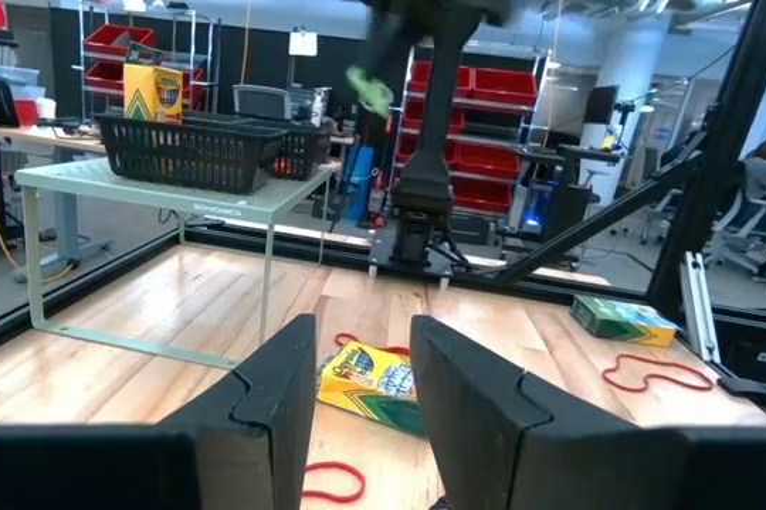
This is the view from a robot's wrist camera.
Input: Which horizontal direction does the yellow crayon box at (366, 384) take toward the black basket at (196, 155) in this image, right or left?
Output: Left.
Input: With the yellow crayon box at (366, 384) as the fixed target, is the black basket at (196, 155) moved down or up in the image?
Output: Down.
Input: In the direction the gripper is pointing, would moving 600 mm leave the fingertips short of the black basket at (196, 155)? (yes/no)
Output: No.
